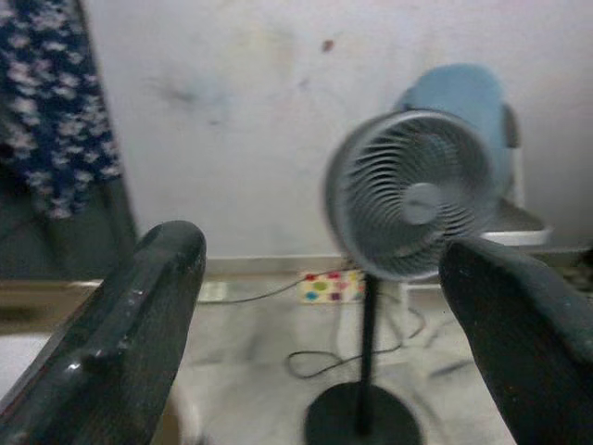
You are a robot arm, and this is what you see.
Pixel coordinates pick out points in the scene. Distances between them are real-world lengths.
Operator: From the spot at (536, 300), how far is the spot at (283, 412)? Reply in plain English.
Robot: Looks like 101.7 cm.
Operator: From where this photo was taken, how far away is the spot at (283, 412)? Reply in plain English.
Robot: 96.3 cm, roughly.
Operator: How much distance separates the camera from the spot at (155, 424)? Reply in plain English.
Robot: 7.2 cm or so.
